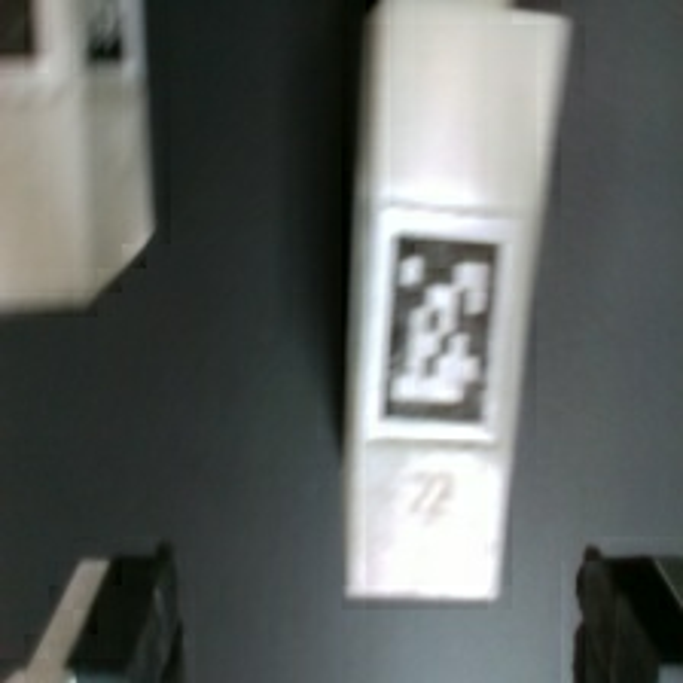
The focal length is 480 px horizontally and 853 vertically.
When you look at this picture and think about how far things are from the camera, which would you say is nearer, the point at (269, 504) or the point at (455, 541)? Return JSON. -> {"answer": "point at (455, 541)"}
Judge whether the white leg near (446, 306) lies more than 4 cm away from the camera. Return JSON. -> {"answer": true}
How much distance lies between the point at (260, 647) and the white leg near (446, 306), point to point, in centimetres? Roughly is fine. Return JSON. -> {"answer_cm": 8}
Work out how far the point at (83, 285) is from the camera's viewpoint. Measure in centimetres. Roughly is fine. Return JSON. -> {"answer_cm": 8}
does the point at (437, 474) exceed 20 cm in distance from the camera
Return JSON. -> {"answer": false}
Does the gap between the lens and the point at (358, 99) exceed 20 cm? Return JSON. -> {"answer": false}
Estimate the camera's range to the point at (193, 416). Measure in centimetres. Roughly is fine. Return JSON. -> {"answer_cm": 12}
